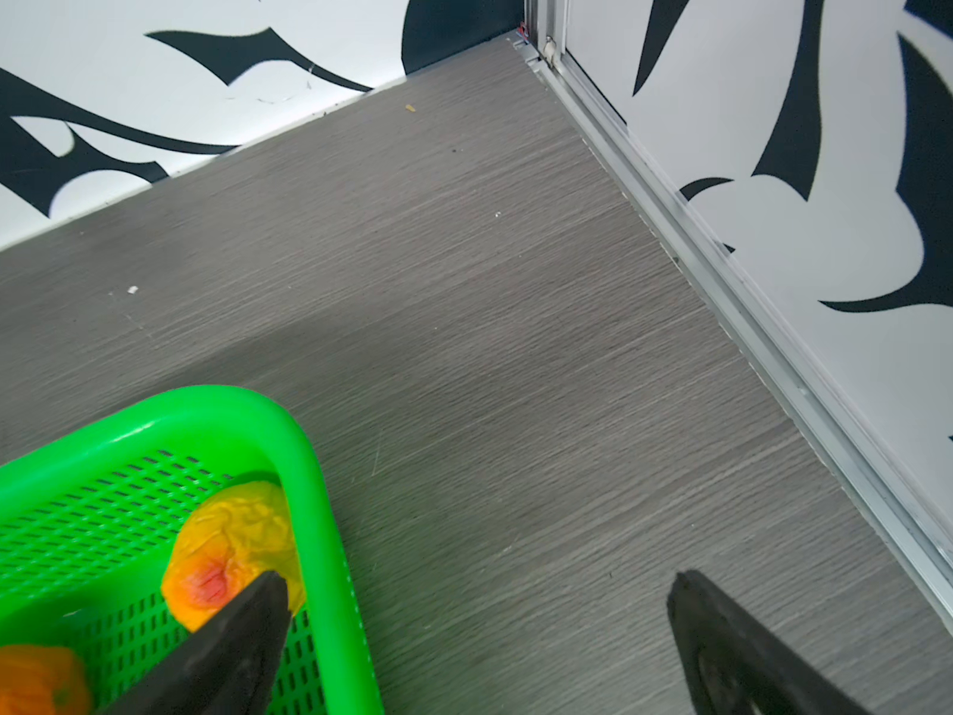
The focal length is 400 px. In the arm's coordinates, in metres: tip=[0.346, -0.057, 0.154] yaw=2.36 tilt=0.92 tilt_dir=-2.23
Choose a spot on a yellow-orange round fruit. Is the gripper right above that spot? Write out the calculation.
Yellow-orange round fruit: pixel (235, 537)
Going straight down, the gripper lands at: (530, 575)
Gap right in the image ≈ -0.131 m
Gap up in the image ≈ 0.014 m
Image right, in the arm's axes = (cos(yaw), sin(yaw)) = (cos(2.36), sin(2.36)) = (-0.710, 0.704)
Image up, in the arm's axes = (-sin(yaw), cos(yaw)) = (-0.704, -0.710)
Move = gap right · image right + gap up · image up = -0.131 · (-0.710, 0.704) + 0.014 · (-0.704, -0.710) = (0.083, -0.102) m
New position = tip + move = (0.346, -0.057) + (0.083, -0.102) = (0.429, -0.159) m
Length of the move = √(0.083² + (-0.102)²) = 0.132 m
Lined up (within 0.02 m)? 0.132 ≥ 0.02, so no
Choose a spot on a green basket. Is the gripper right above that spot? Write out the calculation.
Green basket: pixel (56, 534)
Going straight down, the gripper lands at: (530, 575)
Gap right in the image ≈ -0.228 m
Gap up in the image ≈ 0.014 m
Image right, in the arm's axes = (cos(yaw), sin(yaw)) = (cos(2.36), sin(2.36)) = (-0.710, 0.704)
Image up, in the arm's axes = (-sin(yaw), cos(yaw)) = (-0.704, -0.710)
Move = gap right · image right + gap up · image up = -0.228 · (-0.710, 0.704) + 0.014 · (-0.704, -0.710) = (0.152, -0.170) m
New position = tip + move = (0.346, -0.057) + (0.152, -0.170) = (0.498, -0.227) m
Length of the move = √(0.152² + (-0.170)²) = 0.228 m
Lined up (within 0.02 m)? 0.228 ≥ 0.02, so no
